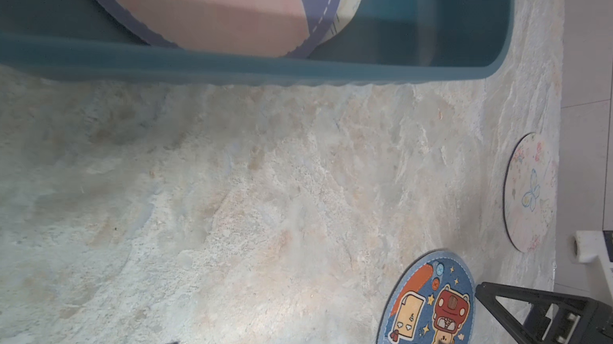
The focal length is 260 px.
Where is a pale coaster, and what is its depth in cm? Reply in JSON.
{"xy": [530, 192], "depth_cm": 40.9}
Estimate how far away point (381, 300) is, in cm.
26.3
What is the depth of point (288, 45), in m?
0.18
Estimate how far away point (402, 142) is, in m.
0.26
